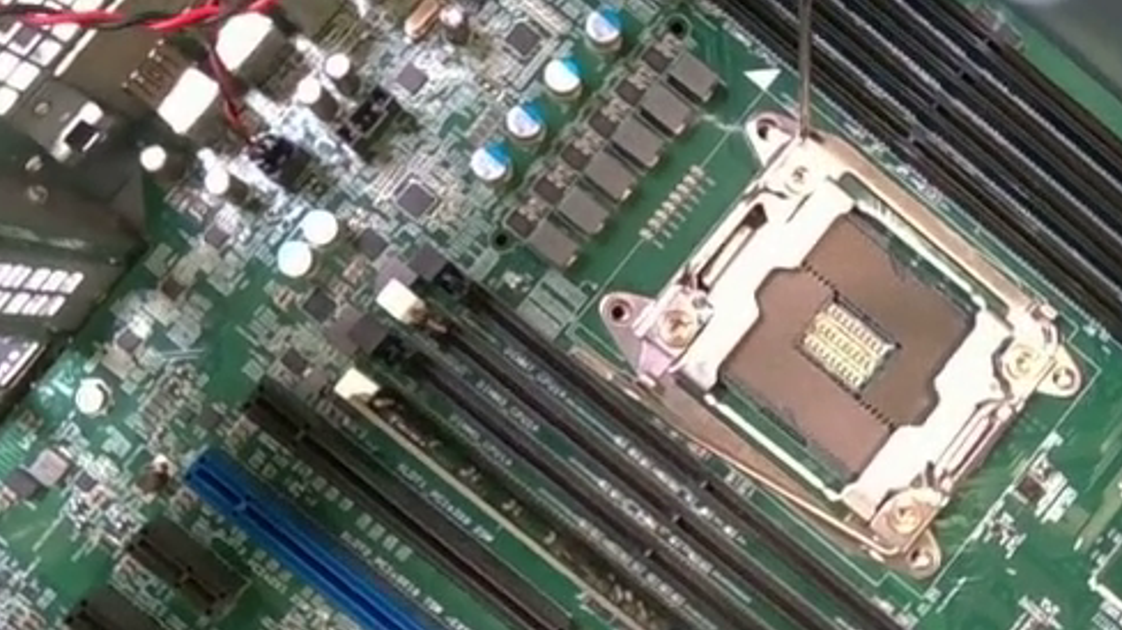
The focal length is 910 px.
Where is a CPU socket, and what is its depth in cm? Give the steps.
Position in the image: (858, 341)
Endpoints: (707, 242), (981, 458)
Span in pixels = √((981 - 707)² + (458 - 242)²) = 349 px
True span ≈ 8.3 cm
Distance from the camera = focal length × true span / span in pixels = 910 × 8.3 / 349 = 21.6 cm
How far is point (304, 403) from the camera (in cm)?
21.2
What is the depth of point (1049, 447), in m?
0.220
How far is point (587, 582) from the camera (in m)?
0.213
